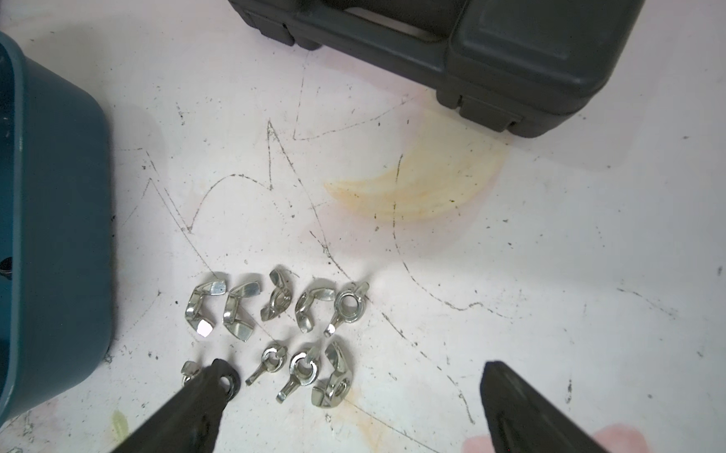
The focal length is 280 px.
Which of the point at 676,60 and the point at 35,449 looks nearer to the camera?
the point at 676,60

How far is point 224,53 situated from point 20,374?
9.07 inches

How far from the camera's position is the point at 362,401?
0.606 feet

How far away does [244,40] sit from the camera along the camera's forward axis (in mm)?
216

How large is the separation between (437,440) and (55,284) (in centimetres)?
25.4

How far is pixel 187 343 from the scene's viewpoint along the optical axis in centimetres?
20.3

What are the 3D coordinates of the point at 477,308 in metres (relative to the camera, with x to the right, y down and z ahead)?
(0.072, 0.048, 0.181)

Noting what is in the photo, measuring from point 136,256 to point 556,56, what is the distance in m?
0.293

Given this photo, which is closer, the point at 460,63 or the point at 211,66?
the point at 460,63

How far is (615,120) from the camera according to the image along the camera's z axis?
0.589 ft

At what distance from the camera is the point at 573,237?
6.99 inches

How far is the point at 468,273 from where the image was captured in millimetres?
183

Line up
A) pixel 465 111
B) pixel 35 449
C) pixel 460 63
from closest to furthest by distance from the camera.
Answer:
pixel 460 63 → pixel 465 111 → pixel 35 449

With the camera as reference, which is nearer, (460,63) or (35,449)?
(460,63)

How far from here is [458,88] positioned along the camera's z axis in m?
0.155

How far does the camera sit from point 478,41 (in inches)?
5.09

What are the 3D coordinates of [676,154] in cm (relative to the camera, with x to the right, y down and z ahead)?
(18.7, -4.0, 17.4)

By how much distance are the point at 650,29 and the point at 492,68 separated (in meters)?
0.137

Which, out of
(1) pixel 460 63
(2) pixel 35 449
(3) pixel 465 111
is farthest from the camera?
(2) pixel 35 449

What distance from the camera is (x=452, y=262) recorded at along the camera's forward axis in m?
0.185

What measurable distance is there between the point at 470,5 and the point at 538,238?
0.129m

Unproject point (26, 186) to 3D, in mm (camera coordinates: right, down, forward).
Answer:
(-197, -21, 153)

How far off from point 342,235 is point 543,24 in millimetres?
147
